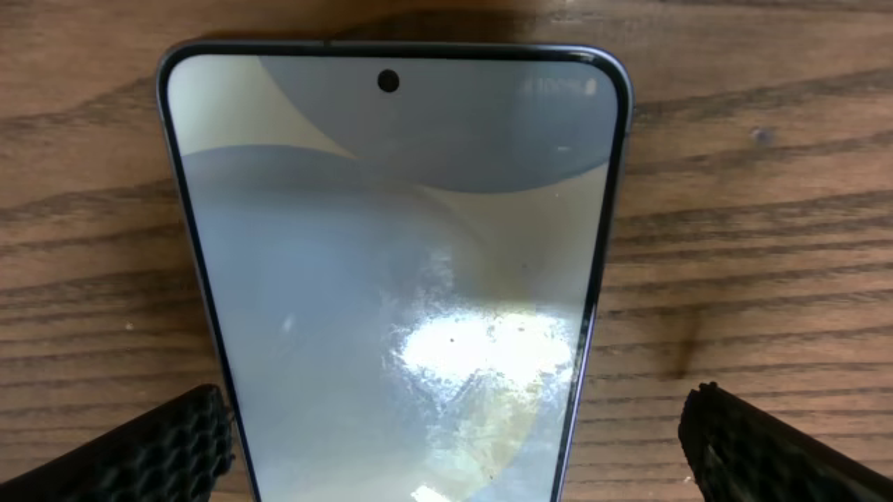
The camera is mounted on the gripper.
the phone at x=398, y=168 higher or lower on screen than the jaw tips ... higher
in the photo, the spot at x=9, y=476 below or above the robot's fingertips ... below
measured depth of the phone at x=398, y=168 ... 8 centimetres
